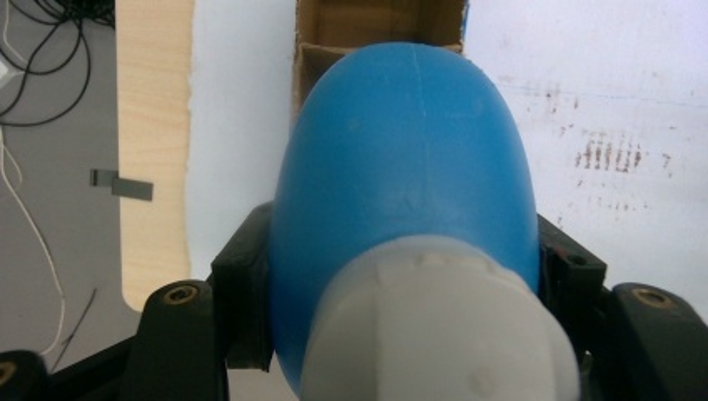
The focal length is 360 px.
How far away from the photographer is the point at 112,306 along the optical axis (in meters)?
1.132

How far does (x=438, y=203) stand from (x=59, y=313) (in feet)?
4.816

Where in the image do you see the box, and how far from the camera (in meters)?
[379,25], 0.363 meters

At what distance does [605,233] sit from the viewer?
0.410 metres

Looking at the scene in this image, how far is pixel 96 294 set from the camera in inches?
44.26

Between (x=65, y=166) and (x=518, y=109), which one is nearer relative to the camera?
(x=518, y=109)

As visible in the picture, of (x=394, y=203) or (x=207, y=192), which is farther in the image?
(x=207, y=192)

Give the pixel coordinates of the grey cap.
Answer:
[433, 326]

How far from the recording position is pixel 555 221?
40.6cm

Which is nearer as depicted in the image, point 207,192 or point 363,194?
point 363,194

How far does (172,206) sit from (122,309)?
954mm

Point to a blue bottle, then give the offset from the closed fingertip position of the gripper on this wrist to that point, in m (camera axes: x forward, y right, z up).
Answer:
(408, 176), offset (-0.043, 0.001, 0.012)

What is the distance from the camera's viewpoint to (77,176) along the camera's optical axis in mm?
1061

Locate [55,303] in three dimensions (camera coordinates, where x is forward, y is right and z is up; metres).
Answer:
(1.127, -0.936, -0.321)

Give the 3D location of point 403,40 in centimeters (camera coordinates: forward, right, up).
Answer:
(36.5, 4.9, 16.2)

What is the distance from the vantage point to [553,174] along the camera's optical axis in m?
0.396

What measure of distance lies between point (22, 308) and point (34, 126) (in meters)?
0.572

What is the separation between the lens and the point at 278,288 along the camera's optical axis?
0.253 ft

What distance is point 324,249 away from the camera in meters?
0.071

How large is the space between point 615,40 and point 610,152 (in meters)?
0.115
